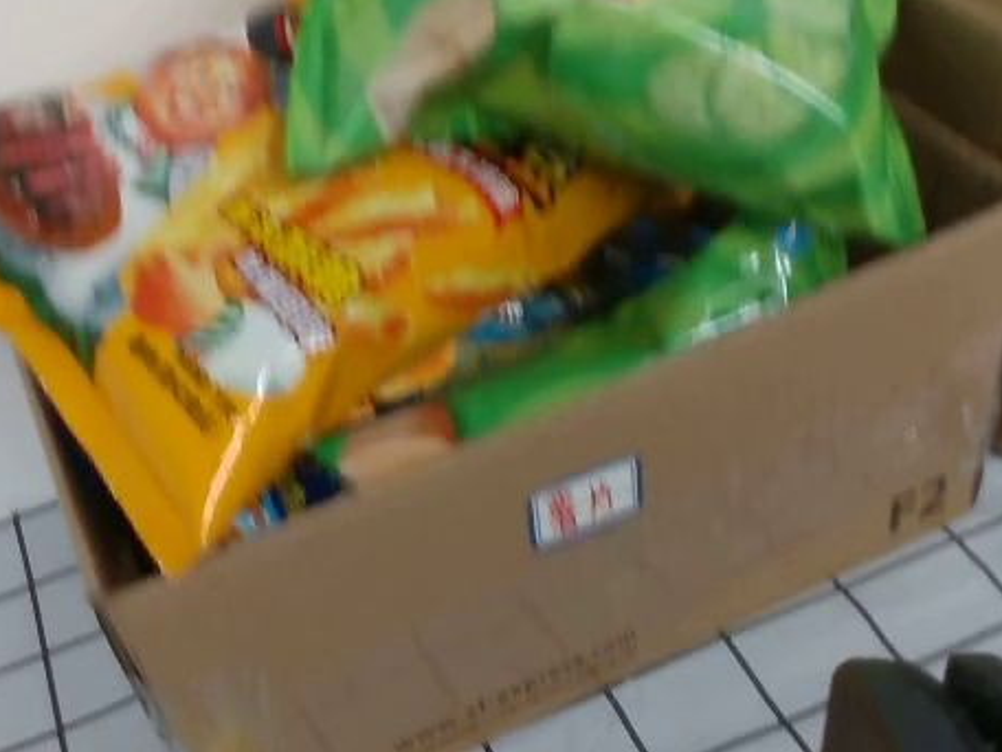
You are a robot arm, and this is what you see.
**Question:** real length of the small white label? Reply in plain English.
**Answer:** It's about 3.8cm long.

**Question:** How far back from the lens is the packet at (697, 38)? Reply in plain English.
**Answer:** Looks like 38.1cm.

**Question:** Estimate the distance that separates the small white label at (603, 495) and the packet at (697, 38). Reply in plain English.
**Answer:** Looks like 13.6cm.

